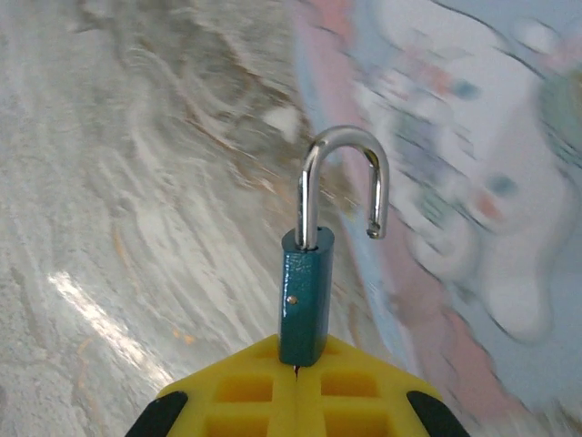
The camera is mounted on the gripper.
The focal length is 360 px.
The distance between the camera and the surface at (35, 88) comes out to 20.3cm.
Looking at the surface at (559, 233) and the surface at (307, 195), the one further back is the surface at (559, 233).
Looking at the surface at (353, 360) and the surface at (265, 169), the one further back is the surface at (265, 169).
The surface at (559, 233) and the surface at (307, 195) sit about 9.5cm from each other.
The straight-line distance between the surface at (76, 375) and the surface at (24, 48) is 18.8cm.
The estimated distance from the surface at (353, 360) to the surface at (265, 169) is 13.5cm.
The surface at (76, 375) sits 18.3cm from the camera.
In camera coordinates, the surface at (24, 48) has a depth of 20.6cm.
